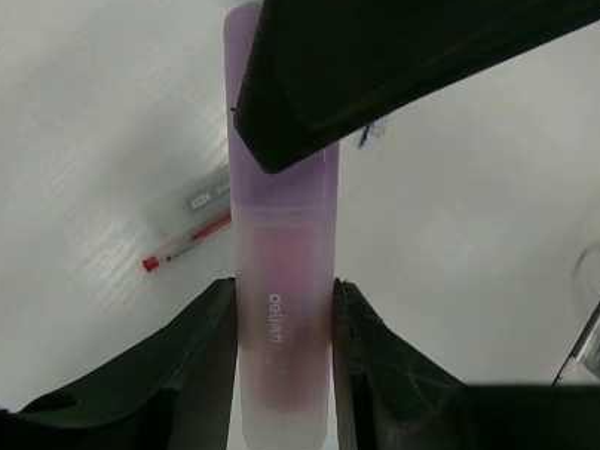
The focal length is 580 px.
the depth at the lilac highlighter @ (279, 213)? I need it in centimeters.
Estimated at 12.6 cm.
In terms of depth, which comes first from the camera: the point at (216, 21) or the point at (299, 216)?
That's the point at (299, 216).
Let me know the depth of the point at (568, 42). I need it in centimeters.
47.8 cm from the camera.
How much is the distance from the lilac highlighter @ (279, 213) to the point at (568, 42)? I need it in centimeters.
44.4 cm or so.
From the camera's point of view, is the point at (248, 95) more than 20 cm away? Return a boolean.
false
